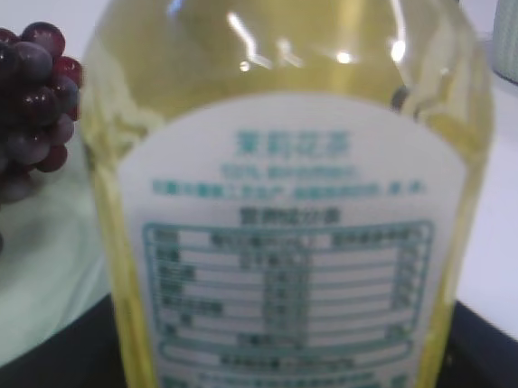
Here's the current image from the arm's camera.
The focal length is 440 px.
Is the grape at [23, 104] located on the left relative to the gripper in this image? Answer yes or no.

Yes.

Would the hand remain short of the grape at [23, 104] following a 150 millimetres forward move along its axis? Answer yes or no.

No.

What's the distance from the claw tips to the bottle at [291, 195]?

74 millimetres.

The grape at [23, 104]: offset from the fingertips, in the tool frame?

112 millimetres to the left, 32 millimetres up, 96 millimetres forward.

